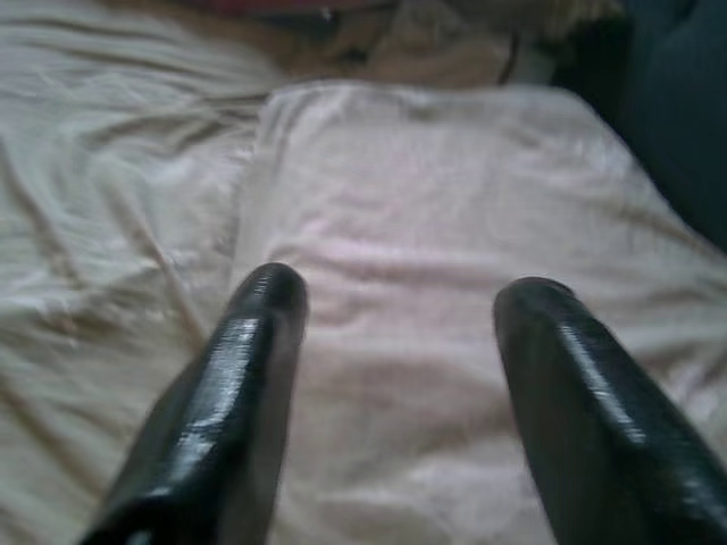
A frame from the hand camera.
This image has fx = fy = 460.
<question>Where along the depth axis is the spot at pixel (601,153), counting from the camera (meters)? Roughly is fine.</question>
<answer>0.44 m</answer>
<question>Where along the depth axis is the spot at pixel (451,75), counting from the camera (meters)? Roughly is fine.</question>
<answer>0.70 m</answer>
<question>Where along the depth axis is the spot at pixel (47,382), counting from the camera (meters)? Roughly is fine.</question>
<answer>0.32 m</answer>
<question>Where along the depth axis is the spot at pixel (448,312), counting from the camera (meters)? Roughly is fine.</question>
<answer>0.29 m</answer>
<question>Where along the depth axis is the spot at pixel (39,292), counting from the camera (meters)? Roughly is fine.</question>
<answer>0.36 m</answer>
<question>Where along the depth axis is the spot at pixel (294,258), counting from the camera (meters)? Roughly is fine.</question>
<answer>0.32 m</answer>
